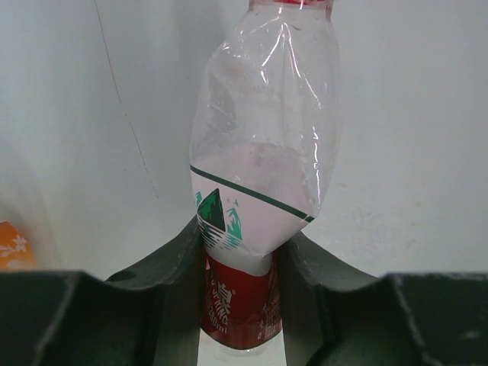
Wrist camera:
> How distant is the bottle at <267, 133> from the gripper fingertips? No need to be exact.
0.06m
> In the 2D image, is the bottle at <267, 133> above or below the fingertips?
above
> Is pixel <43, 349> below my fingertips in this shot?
yes
